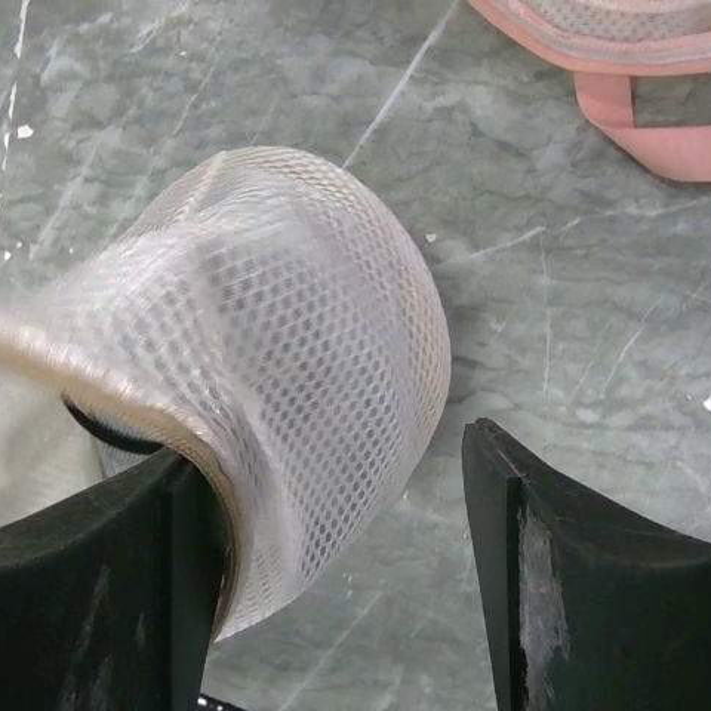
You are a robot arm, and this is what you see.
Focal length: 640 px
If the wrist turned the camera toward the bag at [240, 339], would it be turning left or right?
left
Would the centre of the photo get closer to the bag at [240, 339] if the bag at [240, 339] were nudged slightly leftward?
no
